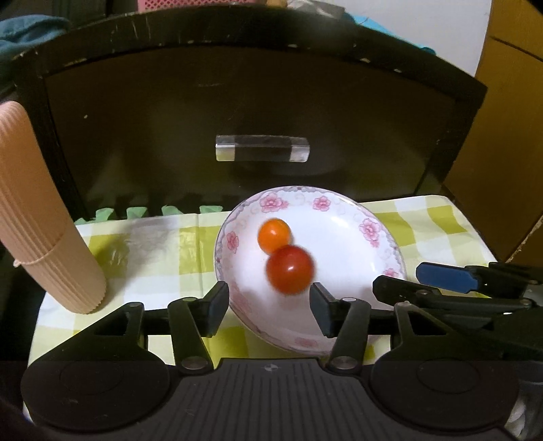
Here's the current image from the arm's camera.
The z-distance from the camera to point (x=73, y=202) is 26 cm.
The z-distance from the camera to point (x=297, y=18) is 16 cm.
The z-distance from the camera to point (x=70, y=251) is 15 cm.
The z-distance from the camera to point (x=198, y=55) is 17 cm.
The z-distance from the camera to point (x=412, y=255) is 28 cm.
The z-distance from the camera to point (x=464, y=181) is 68 cm.
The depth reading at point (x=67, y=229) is 14 cm.
